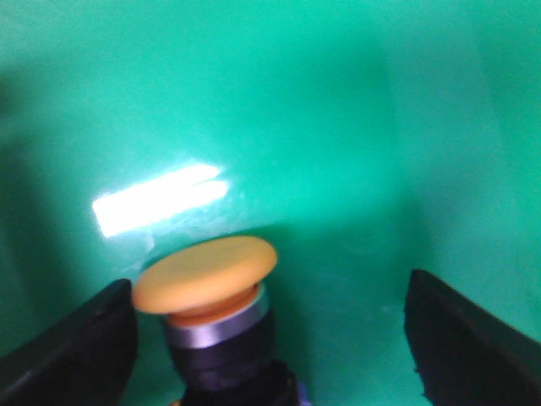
From the viewpoint of this photo, the spot at [196, 50] is 13 centimetres away.
The spot at [171, 288] has a depth from the camera of 10 centimetres.
The z-distance from the camera to the spot at [154, 362] is 14 centimetres.
The 3D distance between the spot at [347, 274] and the spot at [171, 288] comes to 6 centimetres.
In this image, the depth of the spot at [473, 41] is roughly 13 centimetres.
The picture puts the spot at [347, 274] at a depth of 14 centimetres.
